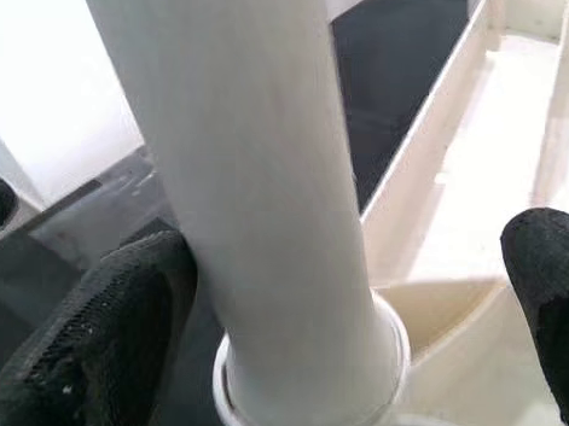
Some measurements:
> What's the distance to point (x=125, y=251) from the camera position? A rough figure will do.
84 mm
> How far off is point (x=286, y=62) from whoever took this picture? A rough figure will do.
69 mm
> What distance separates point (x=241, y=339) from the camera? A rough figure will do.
100 mm
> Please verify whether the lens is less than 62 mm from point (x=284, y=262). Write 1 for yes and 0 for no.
0
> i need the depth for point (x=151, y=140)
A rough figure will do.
78 mm
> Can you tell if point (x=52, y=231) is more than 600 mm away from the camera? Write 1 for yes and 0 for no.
0
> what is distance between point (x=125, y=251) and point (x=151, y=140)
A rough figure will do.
20 mm
